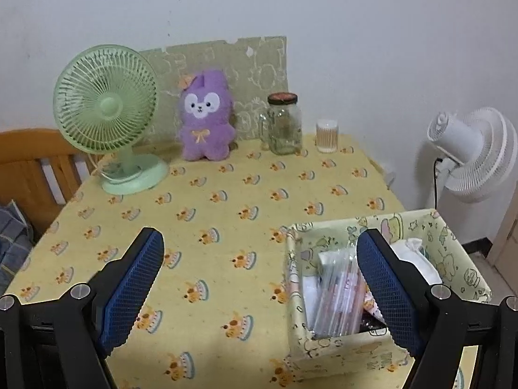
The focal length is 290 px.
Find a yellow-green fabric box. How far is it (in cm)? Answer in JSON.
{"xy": [346, 354], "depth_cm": 18.5}
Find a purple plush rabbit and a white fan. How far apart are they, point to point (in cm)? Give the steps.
Purple plush rabbit: pixel (206, 120), depth: about 66.8 cm
White fan: pixel (472, 153), depth: about 62.6 cm
Offset across the image: about 70.8 cm
Depth offset = 66.8 - 62.6 = 4.2 cm
Distance = sqrt(offset across the image^2 + depth offset^2) = sqrt(70.8^2 + 4.2^2) = 70.9 cm
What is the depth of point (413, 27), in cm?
67.5
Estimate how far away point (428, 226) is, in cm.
31.3
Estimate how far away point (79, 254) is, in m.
0.407
